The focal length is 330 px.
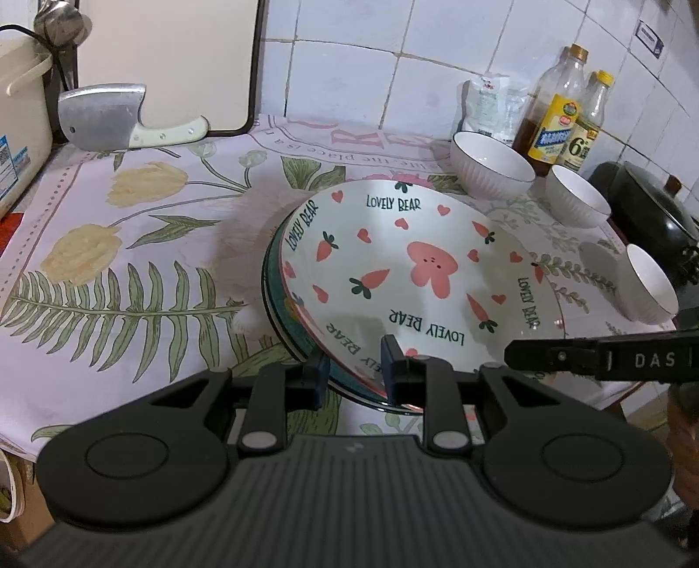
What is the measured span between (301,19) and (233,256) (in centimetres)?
32.8

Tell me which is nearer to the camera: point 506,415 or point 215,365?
point 506,415

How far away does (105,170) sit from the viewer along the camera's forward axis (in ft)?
0.97

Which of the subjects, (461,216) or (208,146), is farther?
(208,146)

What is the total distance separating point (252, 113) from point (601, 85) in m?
0.60

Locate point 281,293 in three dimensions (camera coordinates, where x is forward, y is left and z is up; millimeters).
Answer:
(157, 34, -11)

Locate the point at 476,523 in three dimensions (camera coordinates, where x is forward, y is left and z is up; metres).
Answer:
(0.037, -0.020, -0.040)

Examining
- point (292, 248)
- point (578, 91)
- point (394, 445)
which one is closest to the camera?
point (394, 445)

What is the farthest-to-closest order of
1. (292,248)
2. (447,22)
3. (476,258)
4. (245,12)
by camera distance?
(447,22) > (245,12) > (476,258) > (292,248)

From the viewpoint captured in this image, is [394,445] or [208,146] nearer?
[394,445]

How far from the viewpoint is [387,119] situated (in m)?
0.47

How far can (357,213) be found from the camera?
23.9 centimetres

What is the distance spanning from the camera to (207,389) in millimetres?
80

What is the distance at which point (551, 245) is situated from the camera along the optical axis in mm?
364

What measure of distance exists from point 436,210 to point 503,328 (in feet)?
0.36

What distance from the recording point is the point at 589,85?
0.41 m

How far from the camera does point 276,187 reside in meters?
0.33

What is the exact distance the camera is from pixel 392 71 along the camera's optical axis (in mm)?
410

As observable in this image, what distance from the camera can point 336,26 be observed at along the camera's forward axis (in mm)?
348

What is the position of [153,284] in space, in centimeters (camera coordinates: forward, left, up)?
(22.4, 15.6, -1.2)

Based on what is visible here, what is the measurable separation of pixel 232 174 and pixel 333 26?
245 mm

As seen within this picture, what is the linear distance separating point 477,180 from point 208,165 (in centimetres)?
31.2

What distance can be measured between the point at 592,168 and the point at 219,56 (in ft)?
2.52
